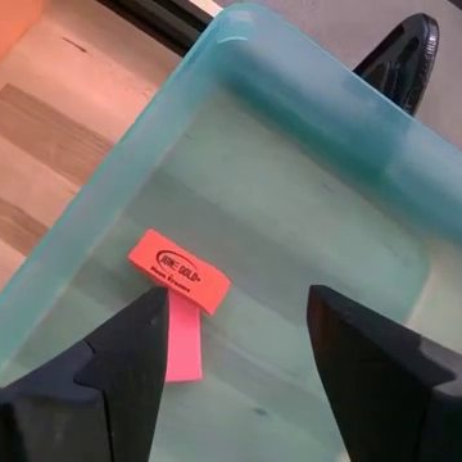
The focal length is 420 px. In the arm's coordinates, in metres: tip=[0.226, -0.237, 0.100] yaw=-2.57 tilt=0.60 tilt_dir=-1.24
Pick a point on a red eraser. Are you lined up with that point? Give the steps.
Red eraser: at (168, 263)
Going straight down, the gripper lands at: (192, 313)
Offset right in the image ≈ -0.013 m
Offset up in the image ≈ 0.024 m
Image right, in the arm's axes = (cos(yaw), sin(yaw)) = (cos(-2.57), sin(-2.57)) = (-0.841, -0.541)
Image up, in the arm's axes = (-sin(yaw), cos(yaw)) = (0.541, -0.841)
Move = offset right · image right + offset up · image up = -0.013 · (-0.841, -0.541) + 0.024 · (0.541, -0.841) = (0.024, -0.013) m
Target = tip + move = (0.226, -0.237) + (0.024, -0.013) = (0.250, -0.250) m
Distance to move = √(0.024² + (-0.013)²) = 0.027 m
Lined up (within 0.02 m)? 0.027 ≥ 0.02, so no
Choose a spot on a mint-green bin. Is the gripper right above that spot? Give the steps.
Mint-green bin: at (271, 164)
Going straight down, the gripper lands at: (192, 313)
Offset right in the image ≈ 0.045 m
Offset up in the image ≈ 0.083 m
Image right, in the arm's axes = (cos(yaw), sin(yaw)) = (cos(-2.57), sin(-2.57)) = (-0.841, -0.541)
Image up, in the arm's axes = (-sin(yaw), cos(yaw)) = (0.541, -0.841)
Move = offset right · image right + offset up · image up = 0.045 · (-0.841, -0.541) + 0.083 · (0.541, -0.841) = (0.007, -0.094) m
Target = tip + move = (0.226, -0.237) + (0.007, -0.094) = (0.233, -0.331) m
Distance to move = √(0.007² + (-0.094)²) = 0.094 m
Lined up (within 0.02 m)? 0.094 ≥ 0.02, so no
